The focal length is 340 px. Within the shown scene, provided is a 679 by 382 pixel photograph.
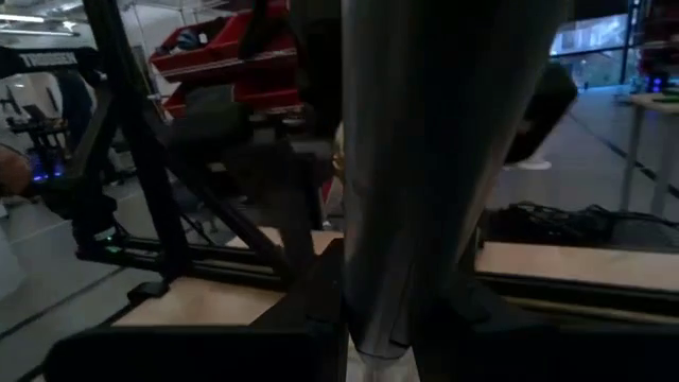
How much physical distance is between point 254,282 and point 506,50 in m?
0.506

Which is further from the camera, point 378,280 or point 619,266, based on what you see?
point 619,266

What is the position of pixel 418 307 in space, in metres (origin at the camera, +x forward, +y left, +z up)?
(0.069, -0.015, -0.023)

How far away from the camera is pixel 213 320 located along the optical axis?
0.440m

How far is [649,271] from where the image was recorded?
0.415m

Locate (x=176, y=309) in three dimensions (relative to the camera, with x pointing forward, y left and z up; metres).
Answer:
(0.475, 0.232, -0.162)

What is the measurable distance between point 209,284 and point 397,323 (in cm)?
51.3

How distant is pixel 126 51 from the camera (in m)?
0.437

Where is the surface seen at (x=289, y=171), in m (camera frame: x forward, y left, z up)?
(0.173, 0.027, 0.011)

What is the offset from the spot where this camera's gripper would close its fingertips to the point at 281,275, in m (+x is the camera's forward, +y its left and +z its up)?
(0.362, 0.096, -0.095)

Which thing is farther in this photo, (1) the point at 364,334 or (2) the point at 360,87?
(1) the point at 364,334

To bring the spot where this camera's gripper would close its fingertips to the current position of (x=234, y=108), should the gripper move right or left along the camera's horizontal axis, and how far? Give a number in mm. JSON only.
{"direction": "left", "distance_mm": 62}

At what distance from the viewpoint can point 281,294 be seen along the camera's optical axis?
0.473m

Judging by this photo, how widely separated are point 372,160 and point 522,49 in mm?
22

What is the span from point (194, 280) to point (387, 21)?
22.72 inches

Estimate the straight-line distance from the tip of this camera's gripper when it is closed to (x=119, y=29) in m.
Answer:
0.487

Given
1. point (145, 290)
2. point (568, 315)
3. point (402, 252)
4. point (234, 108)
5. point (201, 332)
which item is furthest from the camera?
point (145, 290)

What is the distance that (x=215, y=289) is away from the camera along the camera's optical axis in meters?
0.511

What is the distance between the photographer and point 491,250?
0.508 metres

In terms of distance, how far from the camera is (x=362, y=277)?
0.066m

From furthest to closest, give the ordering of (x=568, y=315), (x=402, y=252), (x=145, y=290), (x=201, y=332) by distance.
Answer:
(x=145, y=290) → (x=568, y=315) → (x=402, y=252) → (x=201, y=332)

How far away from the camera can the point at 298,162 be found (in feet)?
0.560

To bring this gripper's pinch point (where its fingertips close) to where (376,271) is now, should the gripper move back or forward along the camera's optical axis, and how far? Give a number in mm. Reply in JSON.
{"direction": "back", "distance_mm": 47}

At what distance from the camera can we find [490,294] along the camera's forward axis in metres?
0.069

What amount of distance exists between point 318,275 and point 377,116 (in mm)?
45

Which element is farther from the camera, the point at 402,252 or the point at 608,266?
the point at 608,266

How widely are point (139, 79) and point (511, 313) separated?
522 millimetres
